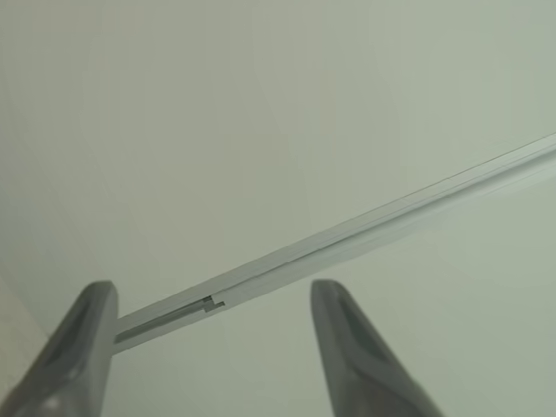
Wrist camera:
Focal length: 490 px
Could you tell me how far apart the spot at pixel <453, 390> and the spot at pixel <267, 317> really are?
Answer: approximately 43 cm
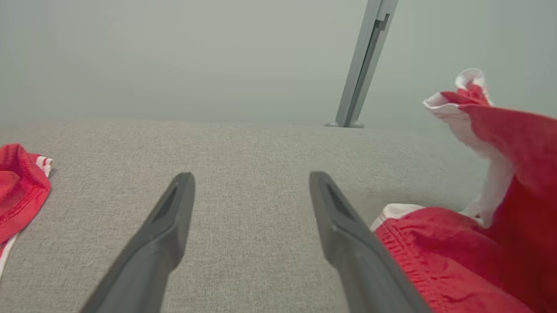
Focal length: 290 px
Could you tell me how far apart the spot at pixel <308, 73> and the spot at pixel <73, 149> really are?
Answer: approximately 52 cm
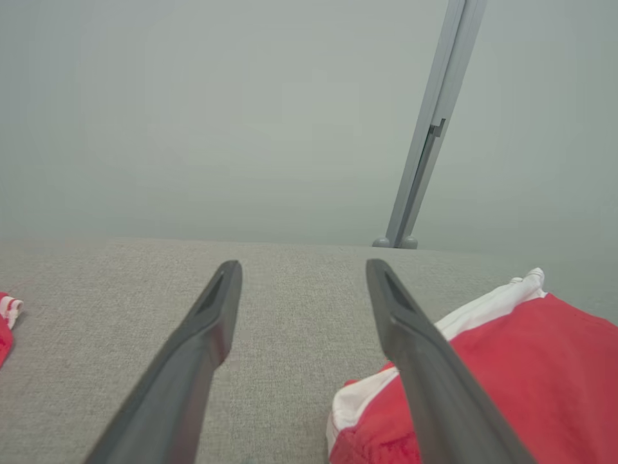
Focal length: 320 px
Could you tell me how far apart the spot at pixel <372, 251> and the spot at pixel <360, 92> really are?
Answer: approximately 33 cm
